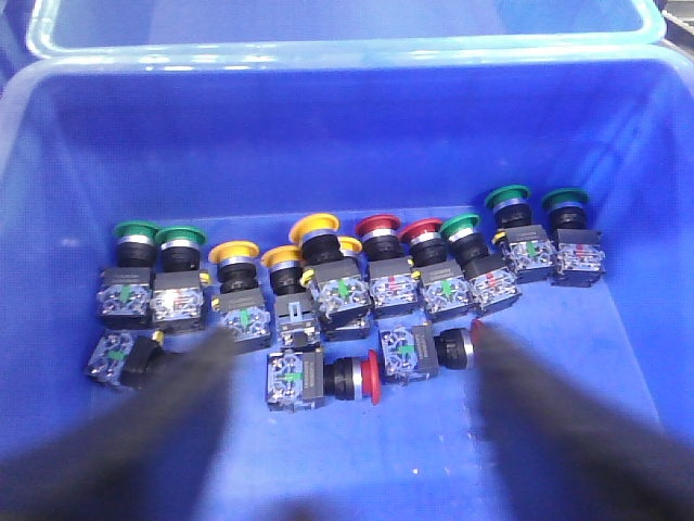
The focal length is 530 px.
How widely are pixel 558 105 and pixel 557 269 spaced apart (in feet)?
0.417

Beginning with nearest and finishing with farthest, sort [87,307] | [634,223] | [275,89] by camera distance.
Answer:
1. [275,89]
2. [87,307]
3. [634,223]

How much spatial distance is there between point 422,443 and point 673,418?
177mm

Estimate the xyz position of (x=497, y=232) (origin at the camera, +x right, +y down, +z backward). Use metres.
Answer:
(0.122, -0.003, -0.435)

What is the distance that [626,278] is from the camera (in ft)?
1.360

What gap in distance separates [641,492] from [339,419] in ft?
1.080

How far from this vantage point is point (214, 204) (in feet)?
1.413

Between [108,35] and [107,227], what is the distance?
0.549ft

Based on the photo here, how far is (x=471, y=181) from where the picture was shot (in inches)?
17.43

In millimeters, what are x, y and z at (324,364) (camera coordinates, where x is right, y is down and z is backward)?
(-17, 92, -383)

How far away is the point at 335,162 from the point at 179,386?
0.323m

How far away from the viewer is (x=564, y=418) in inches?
3.13

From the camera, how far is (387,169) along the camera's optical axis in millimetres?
418

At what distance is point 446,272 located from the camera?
40.7cm

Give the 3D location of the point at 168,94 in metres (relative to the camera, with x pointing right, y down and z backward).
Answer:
(-0.112, -0.088, -0.335)

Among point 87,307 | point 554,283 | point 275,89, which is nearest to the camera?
point 275,89

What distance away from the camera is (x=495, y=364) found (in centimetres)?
9.8

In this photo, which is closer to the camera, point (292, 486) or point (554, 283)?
point (292, 486)

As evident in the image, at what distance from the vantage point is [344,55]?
337 millimetres

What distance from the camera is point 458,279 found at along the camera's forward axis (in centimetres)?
40.5

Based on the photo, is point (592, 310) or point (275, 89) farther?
point (592, 310)

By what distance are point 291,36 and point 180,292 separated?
13.46 inches

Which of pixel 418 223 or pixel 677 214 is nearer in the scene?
pixel 677 214
